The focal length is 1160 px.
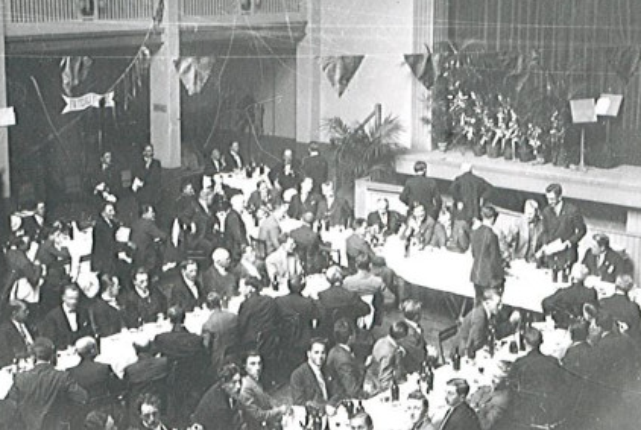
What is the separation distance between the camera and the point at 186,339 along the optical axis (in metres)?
11.0

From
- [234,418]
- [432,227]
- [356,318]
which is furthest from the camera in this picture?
[432,227]

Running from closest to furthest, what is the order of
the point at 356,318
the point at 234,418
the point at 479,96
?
the point at 234,418 → the point at 356,318 → the point at 479,96

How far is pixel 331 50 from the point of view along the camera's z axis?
24703mm

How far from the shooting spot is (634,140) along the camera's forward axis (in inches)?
825

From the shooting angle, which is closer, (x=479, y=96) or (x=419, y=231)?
(x=419, y=231)

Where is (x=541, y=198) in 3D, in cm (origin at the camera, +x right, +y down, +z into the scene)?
(379, -29, 1992)

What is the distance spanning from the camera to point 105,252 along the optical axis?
14174 mm

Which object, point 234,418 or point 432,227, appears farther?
point 432,227

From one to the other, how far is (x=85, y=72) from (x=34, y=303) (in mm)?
9010

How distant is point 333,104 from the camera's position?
24.4m

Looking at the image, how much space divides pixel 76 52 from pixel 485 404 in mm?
13346

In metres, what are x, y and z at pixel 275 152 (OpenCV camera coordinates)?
(-0.94, -1.30, 24.33)

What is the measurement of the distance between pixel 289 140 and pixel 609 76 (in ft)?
23.3

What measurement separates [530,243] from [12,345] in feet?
23.4

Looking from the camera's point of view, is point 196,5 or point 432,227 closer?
point 432,227

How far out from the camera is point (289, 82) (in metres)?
24.9

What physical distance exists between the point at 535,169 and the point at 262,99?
23.6 feet

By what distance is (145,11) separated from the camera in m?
21.8

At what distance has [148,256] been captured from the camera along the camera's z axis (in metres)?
14.2

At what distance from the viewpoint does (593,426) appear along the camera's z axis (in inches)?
445

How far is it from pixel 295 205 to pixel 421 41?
7.07m

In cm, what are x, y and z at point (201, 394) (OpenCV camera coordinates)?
(-116, 174, 1131)
